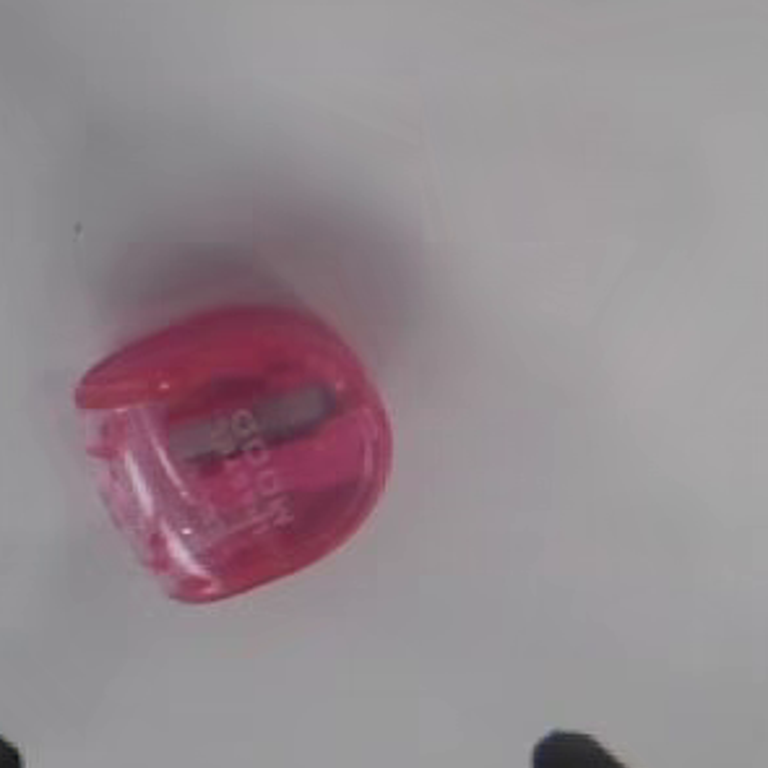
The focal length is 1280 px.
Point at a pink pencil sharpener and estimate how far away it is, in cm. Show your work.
Position in the image: (238, 430)
Endpoints: (108, 504), (372, 385)
Span in pixels = sqrt((372 - 108)^2 + (504 - 385)^2) = 290 px
Actual span ≈ 3.9 cm
Depth = focal length * actual span / span in pixels = 1280 * 3.9 / 290 = 17.2 cm
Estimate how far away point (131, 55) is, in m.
0.166
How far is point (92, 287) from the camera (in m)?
0.177
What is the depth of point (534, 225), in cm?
18.0
